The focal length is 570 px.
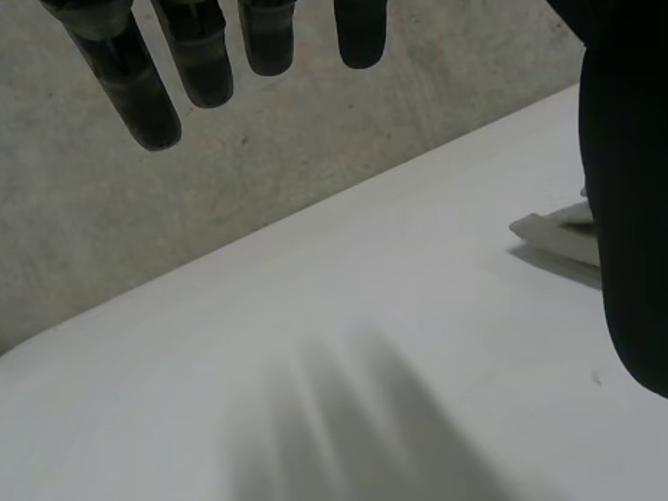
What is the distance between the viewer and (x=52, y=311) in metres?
0.661

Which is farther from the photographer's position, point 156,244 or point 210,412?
point 156,244

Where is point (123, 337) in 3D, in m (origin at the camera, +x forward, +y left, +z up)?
(0.516, 0.187, -0.078)

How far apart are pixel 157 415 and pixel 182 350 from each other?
3.45 inches

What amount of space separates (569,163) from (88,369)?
43.6 centimetres

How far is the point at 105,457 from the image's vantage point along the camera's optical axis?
326 millimetres

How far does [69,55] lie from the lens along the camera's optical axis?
0.608m

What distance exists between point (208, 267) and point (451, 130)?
0.341 m

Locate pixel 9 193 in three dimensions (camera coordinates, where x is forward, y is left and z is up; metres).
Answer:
(0.626, 0.339, 0.059)

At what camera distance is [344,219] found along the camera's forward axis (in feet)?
1.901

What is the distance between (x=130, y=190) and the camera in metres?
0.650

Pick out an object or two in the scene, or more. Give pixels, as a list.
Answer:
- towel (557,232)

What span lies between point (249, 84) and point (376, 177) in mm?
180

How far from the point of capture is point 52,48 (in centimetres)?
60.4

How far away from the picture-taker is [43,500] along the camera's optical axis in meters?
0.310

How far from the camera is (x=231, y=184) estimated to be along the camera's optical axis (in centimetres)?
67.1

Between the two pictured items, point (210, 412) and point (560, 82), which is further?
point (560, 82)
